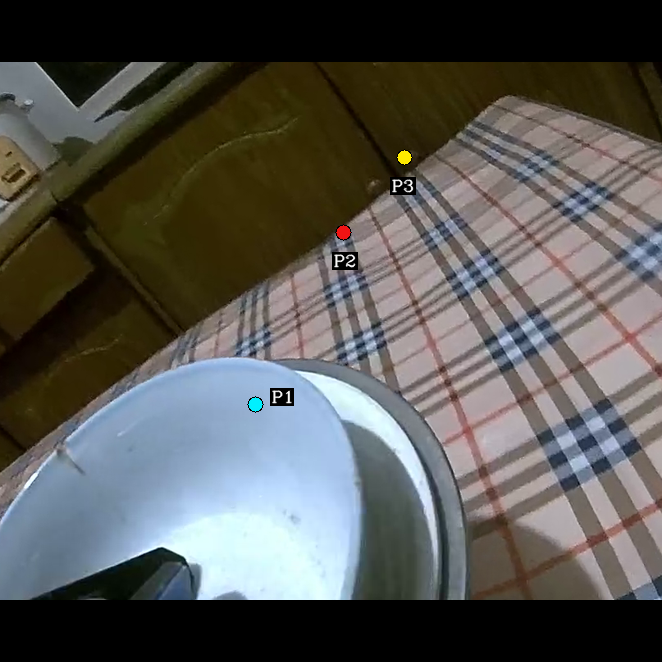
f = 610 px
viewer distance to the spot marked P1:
0.145 m
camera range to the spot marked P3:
0.751 m
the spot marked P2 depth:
0.633 m
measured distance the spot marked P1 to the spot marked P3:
0.661 m
